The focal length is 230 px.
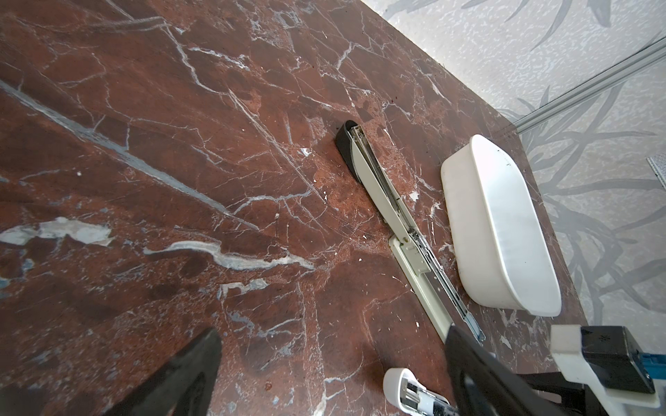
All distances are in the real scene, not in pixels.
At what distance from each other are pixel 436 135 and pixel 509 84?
438mm

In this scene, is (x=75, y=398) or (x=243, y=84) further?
(x=243, y=84)

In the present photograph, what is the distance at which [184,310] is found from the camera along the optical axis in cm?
15.7

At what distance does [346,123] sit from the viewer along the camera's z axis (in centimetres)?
26.9

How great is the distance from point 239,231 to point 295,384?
11.8 centimetres

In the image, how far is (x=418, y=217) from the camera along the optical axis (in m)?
0.327

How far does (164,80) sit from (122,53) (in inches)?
1.27

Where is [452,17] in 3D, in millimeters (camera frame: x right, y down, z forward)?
(264, -389, 514)

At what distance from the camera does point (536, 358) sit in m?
0.372

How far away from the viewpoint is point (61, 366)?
4.82 inches

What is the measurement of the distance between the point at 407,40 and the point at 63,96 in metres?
0.555

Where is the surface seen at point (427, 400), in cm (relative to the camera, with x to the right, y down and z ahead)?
(8.8, 16.9, 21.7)

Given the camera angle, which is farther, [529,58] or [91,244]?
[529,58]

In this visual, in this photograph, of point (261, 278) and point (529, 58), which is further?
point (529, 58)

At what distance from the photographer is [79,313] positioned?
5.19 inches

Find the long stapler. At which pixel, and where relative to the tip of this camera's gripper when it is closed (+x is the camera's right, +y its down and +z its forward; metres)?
(378,187), offset (0.053, -0.071, 0.171)

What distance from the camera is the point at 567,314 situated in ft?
1.635

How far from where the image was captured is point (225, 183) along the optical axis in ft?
0.650
